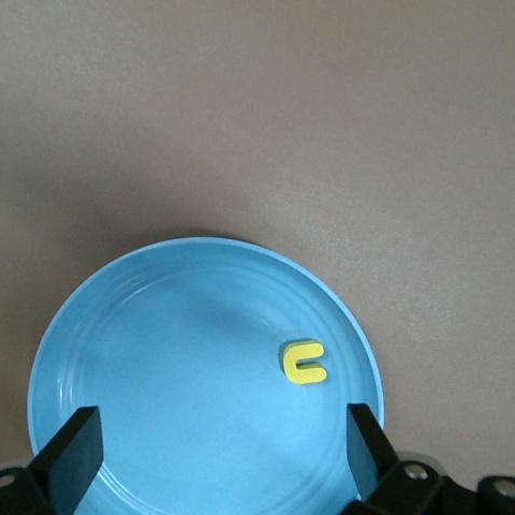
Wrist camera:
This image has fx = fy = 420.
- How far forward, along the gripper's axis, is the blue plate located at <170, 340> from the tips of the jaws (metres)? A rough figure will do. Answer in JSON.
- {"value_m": 0.08}
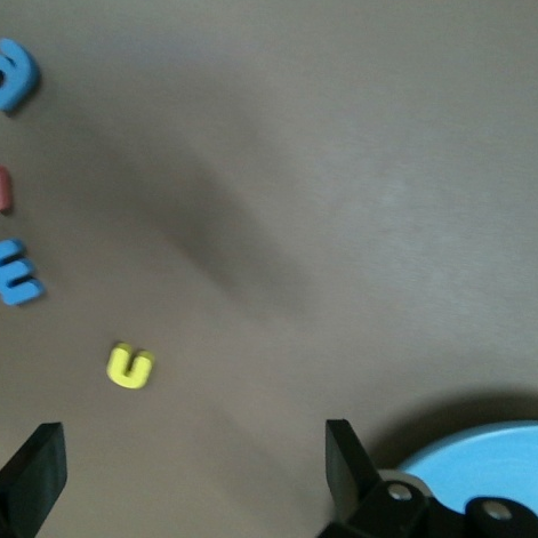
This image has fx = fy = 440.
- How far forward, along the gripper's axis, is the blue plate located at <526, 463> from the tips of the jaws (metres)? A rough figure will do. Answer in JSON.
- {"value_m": 0.09}
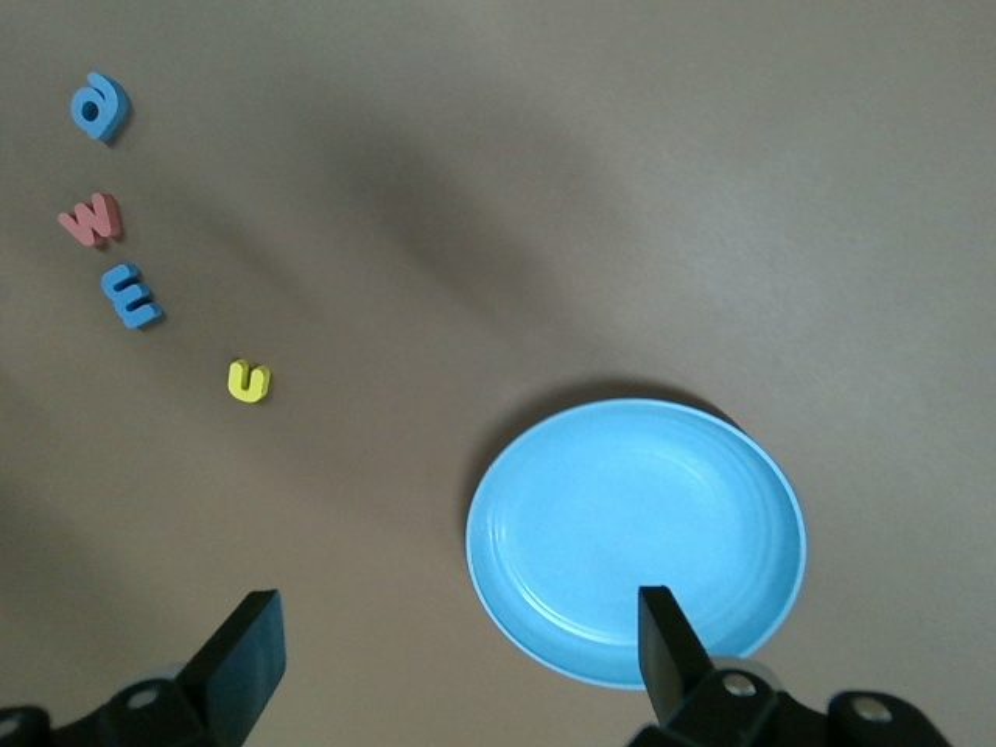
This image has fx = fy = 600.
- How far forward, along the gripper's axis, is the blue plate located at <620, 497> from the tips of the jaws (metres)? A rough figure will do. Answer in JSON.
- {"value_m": 0.20}
